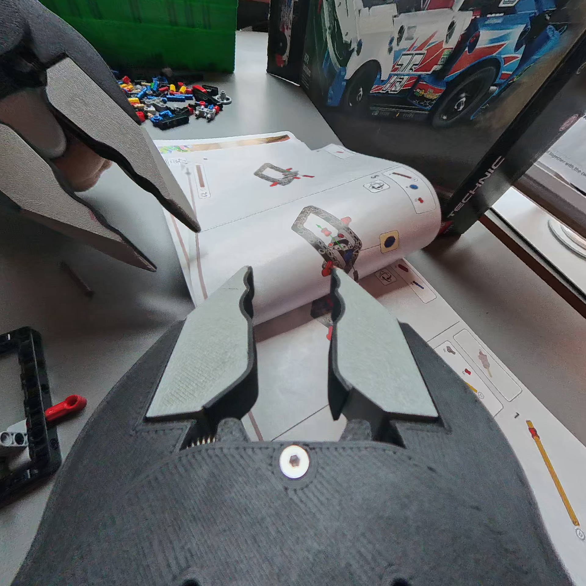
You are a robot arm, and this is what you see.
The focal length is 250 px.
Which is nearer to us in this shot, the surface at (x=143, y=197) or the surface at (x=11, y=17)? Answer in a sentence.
Between the surface at (x=143, y=197) and the surface at (x=11, y=17), the one that comes first in depth is the surface at (x=11, y=17).

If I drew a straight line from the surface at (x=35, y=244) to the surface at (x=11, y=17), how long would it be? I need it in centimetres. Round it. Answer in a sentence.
Measured in 3D, the distance from the surface at (x=35, y=244) to the surface at (x=11, y=17) is 14 cm.

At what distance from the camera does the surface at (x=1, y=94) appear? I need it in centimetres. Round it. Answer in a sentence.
The surface at (x=1, y=94) has a depth from the camera of 13 cm.

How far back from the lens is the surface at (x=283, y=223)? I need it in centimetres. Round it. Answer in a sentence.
The estimated depth of the surface at (x=283, y=223) from the camera is 19 cm.

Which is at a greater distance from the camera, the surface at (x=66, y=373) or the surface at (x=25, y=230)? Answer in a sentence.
Measured from the camera, the farther of the surface at (x=66, y=373) and the surface at (x=25, y=230) is the surface at (x=25, y=230).

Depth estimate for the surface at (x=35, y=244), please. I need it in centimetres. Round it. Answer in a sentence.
The distance from the camera to the surface at (x=35, y=244) is 19 cm.

